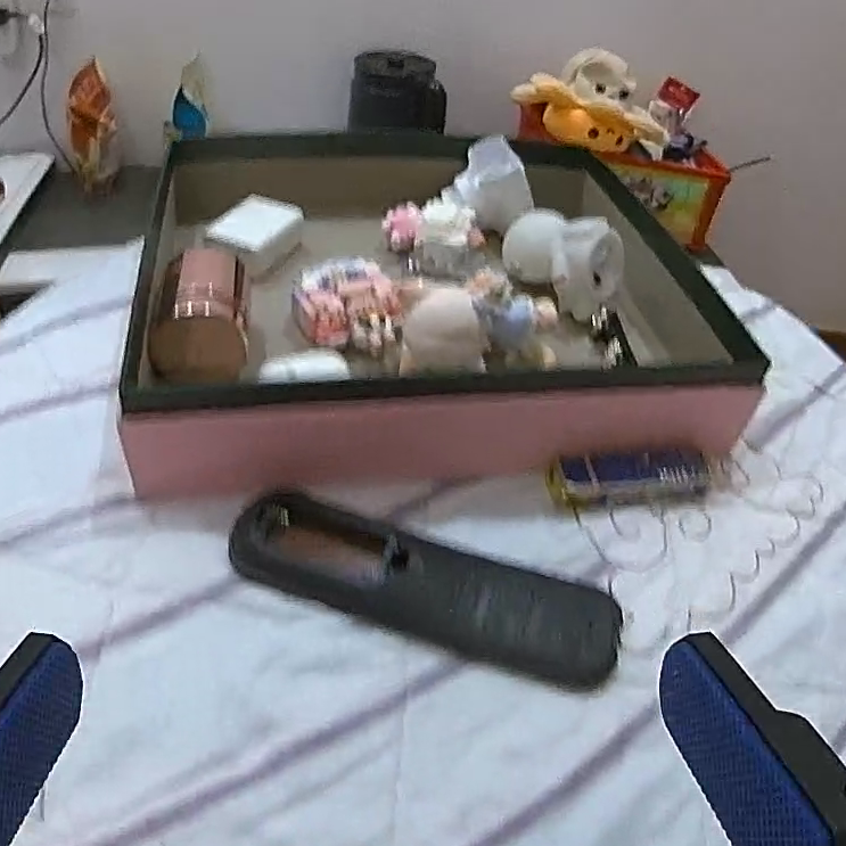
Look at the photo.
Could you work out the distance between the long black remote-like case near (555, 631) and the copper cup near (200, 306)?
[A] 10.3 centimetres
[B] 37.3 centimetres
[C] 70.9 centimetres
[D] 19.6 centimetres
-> D
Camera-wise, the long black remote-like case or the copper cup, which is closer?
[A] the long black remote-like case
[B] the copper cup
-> A
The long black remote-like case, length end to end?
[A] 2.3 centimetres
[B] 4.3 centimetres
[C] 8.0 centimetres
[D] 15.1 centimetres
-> D
